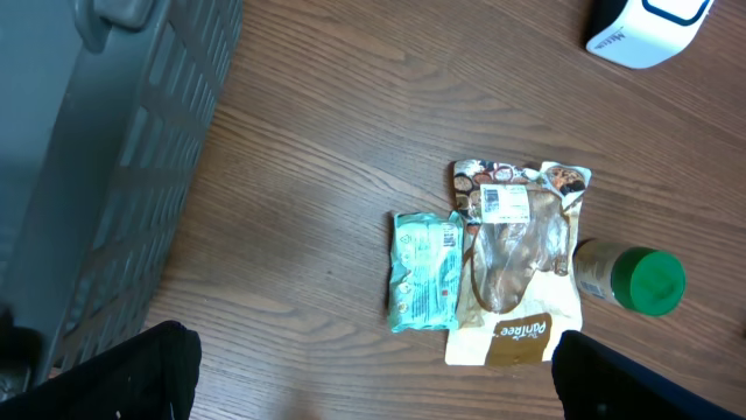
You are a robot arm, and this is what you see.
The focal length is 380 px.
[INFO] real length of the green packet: 11 centimetres
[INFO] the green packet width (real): 7 centimetres
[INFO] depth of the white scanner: 38 centimetres
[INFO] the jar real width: 6 centimetres
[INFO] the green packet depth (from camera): 38 centimetres
